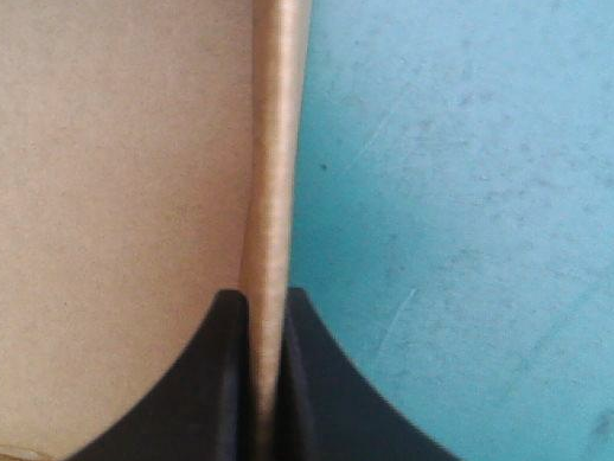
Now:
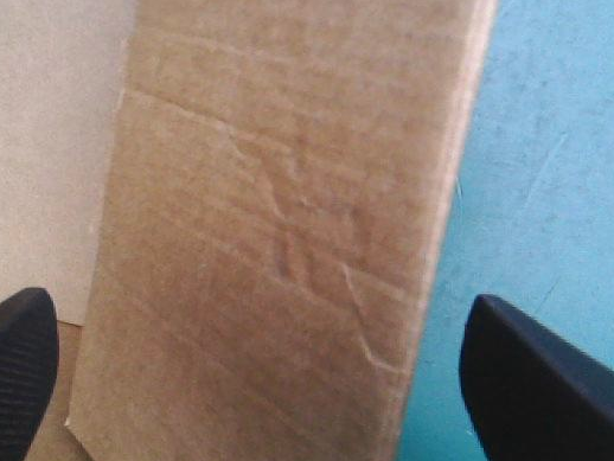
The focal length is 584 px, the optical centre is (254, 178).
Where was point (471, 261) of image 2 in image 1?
hidden
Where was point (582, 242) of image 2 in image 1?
[431, 399]
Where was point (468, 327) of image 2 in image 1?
on the gripper
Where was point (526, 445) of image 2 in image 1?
on the gripper
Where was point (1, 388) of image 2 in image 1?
on the gripper
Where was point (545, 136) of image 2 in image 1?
[394, 290]
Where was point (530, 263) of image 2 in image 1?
hidden
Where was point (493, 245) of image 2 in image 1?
hidden
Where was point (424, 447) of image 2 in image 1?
out of view
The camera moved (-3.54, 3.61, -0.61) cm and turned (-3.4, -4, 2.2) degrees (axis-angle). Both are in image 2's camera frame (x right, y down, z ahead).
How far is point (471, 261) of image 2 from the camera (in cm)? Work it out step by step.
Match in image 1: hidden, so can't triangulate
Depth by eye ≈ 20.2 cm
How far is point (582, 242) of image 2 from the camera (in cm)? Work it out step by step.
Match in image 1: (431, 399)
Lens distortion: small
Without the rotation = (431, 399) rotated by (3.4, 4, -2.2) degrees = (480, 357)
Disparity in y = 357 - 242 = 115 px
Pixels from centre = 357 - 178 = 179 px
Depth = (focal length × move down - pixels from centre × move ahead) / disparity = (584 × 3.61 - 179 × (-0.61)) / 115 = (2108.24 - (-109.19)) / 115 = 2217.43 / 115 = 19.3 cm
